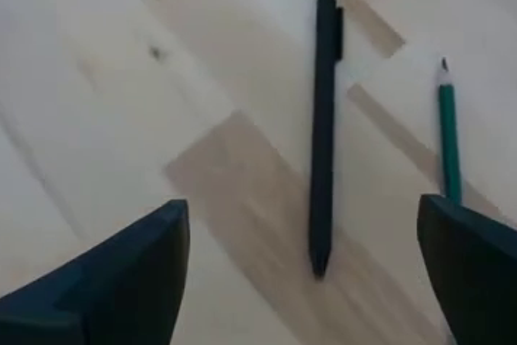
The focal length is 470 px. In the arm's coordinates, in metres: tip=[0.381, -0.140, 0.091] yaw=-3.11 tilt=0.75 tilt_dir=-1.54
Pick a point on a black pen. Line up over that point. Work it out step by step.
Black pen: at (326, 131)
Going straight down, the gripper lands at: (285, 270)
Gap right in the image ≈ 0.019 m
Gap up in the image ≈ 0.060 m
Image right, in the arm's axes = (cos(yaw), sin(yaw)) = (cos(-3.11), sin(-3.11)) = (-1.000, -0.032)
Image up, in the arm's axes = (-sin(yaw), cos(yaw)) = (0.032, -1.000)
Move = gap right × image right + gap up × image up = 0.019 × (-1.000, -0.032) + 0.060 × (0.032, -1.000) = (-0.017, -0.061) m
Goal = tip + move = (0.381, -0.140) + (-0.017, -0.061) = (0.364, -0.201) m
Distance to move = √((-0.017)² + (-0.061)²) = 0.063 m
Lined up already (within 0.02 m)? 0.063 ≥ 0.02, so no
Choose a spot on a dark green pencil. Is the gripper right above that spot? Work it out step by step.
Dark green pencil: at (450, 153)
Going straight down, the gripper lands at: (285, 270)
Gap right in the image ≈ 0.076 m
Gap up in the image ≈ 0.050 m
Image right, in the arm's axes = (cos(yaw), sin(yaw)) = (cos(-3.11), sin(-3.11)) = (-1.000, -0.032)
Image up, in the arm's axes = (-sin(yaw), cos(yaw)) = (0.032, -1.000)
Move = gap right × image right + gap up × image up = 0.076 × (-1.000, -0.032) + 0.050 × (0.032, -1.000) = (-0.074, -0.052) m
Goal = tip + move = (0.381, -0.140) + (-0.074, -0.052) = (0.307, -0.192) m
Distance to move = √((-0.074)² + (-0.052)²) = 0.090 m
Lined up (within 0.02 m)? 0.090 ≥ 0.02, so no
